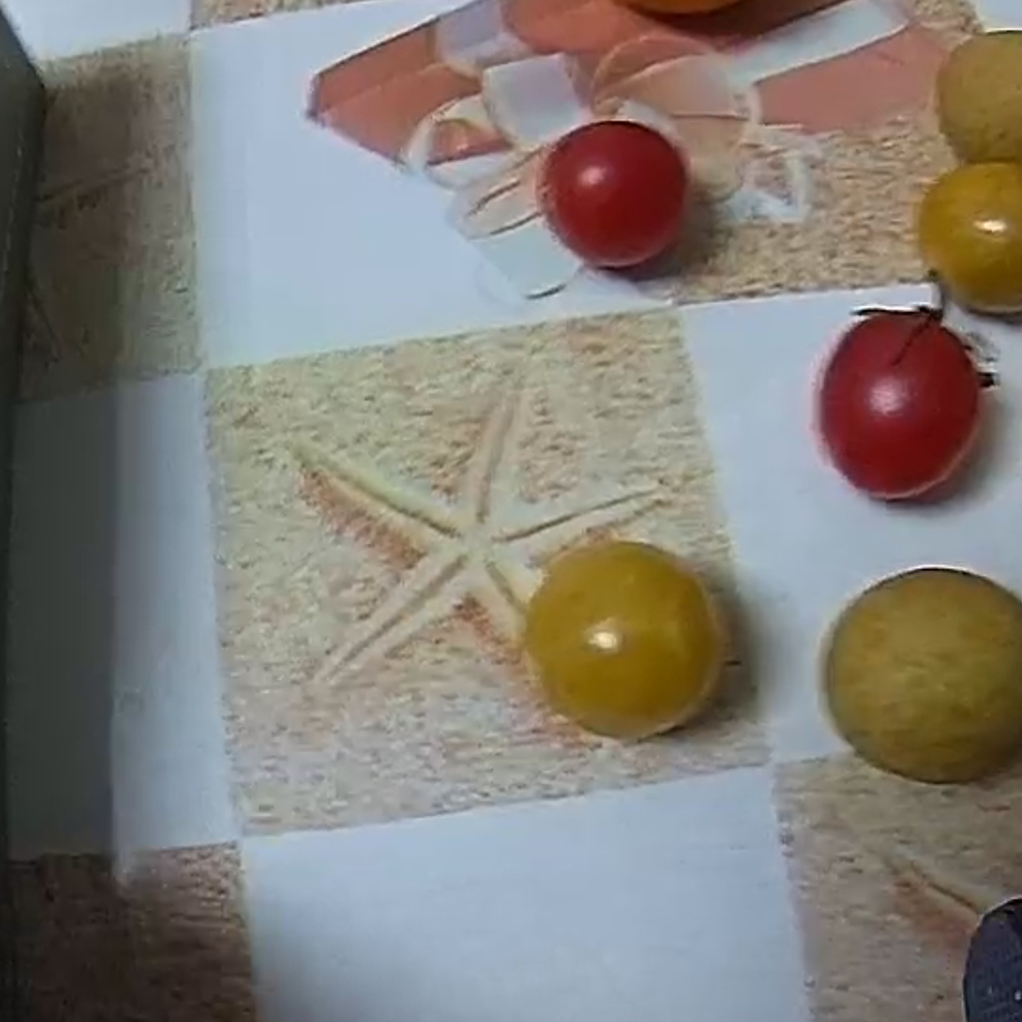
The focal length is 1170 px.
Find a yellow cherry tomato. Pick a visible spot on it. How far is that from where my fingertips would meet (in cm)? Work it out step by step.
Where the fingertips would meet: at (472, 868), depth ≈ 13.1 cm
Yellow cherry tomato: at (626, 633), depth ≈ 12.7 cm
Ahead = object depth − fingertip depth = 12.7 − 13.1 = -0.4 cm
Right of the fingertips ≈ 1.7 cm
Down from the fingertips ≈ -2.7 cm
Straight-line distance = √(ahead² + right² + down²) = √((-0.4)² + 1.7² + (-2.7)²) = 3.2 cm
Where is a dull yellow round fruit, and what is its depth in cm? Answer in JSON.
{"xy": [930, 669], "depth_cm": 12.1}
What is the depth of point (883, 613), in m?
0.126
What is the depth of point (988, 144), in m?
0.148
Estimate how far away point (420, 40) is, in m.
0.171
